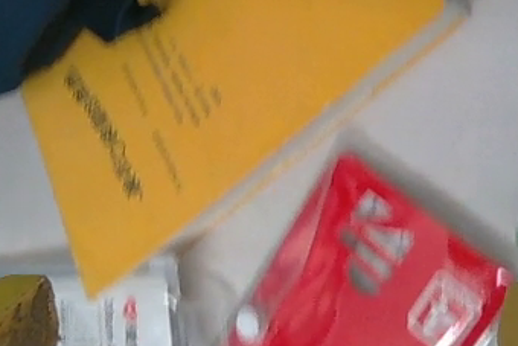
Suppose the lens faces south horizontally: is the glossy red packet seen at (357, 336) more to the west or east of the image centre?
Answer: West
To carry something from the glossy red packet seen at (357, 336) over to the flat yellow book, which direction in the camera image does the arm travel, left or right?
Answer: Left
